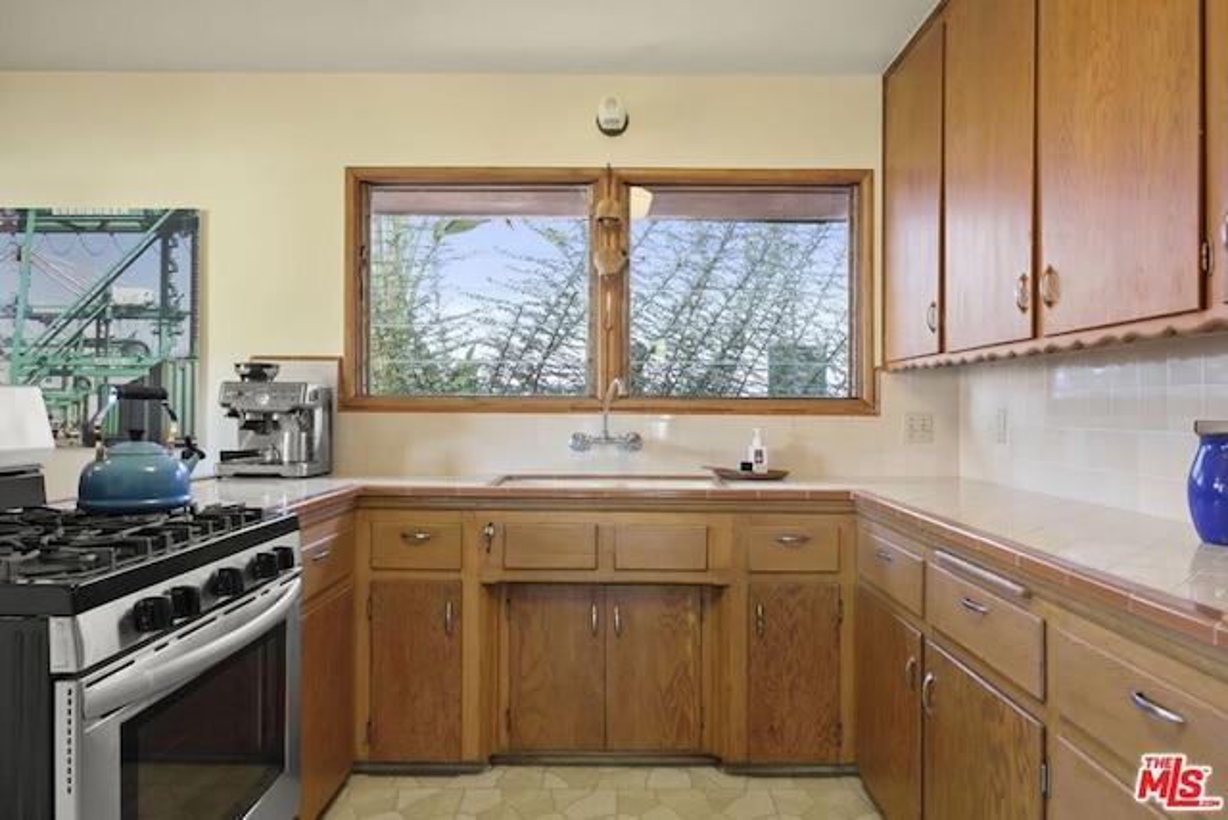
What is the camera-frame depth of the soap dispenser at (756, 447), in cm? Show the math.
Edge pixels: (757, 428), (757, 473)
Physical size across the view ≈ 16.6 cm
Size in the image = 473 - 428 = 45 px
Focal length ≈ 700 px
Distance = focal length * physical size / size in the image = 700 * 16.6 / 45 = 258.2 cm
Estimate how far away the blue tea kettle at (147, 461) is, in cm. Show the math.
Edge pixels: (140, 384), (140, 513)
Physical size across the view ≈ 27.5 cm
Size in the image = 513 - 384 = 129 px
Distance = focal length * physical size / size in the image = 700 * 27.5 / 129 = 149.2 cm
